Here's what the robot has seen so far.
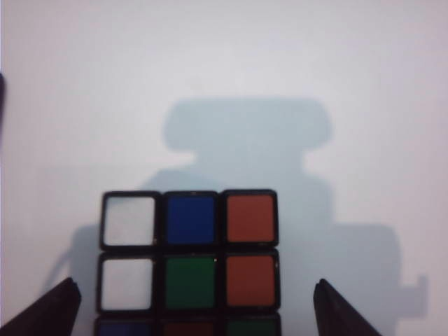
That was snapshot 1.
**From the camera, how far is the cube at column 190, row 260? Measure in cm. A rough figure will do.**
10

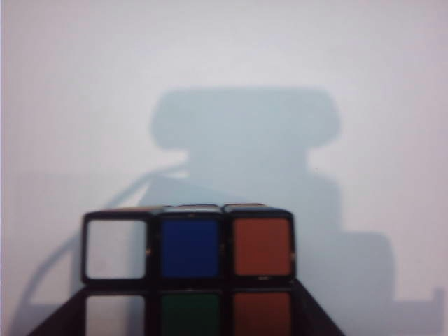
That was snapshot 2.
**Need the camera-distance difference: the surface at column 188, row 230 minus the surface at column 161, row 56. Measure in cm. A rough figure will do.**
-6

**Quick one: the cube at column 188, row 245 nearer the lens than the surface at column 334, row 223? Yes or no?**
Yes.

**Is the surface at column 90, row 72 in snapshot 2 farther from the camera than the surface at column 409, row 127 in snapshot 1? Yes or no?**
No.

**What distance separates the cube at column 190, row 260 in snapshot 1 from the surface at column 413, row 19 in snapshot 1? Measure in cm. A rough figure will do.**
18

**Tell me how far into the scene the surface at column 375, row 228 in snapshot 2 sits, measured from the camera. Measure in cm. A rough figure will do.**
15

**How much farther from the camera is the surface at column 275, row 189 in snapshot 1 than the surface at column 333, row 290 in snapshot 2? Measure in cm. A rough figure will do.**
2

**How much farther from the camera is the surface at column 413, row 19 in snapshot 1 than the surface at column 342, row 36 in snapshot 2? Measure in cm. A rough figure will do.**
3

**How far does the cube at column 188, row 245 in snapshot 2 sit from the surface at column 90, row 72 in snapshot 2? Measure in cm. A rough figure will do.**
10

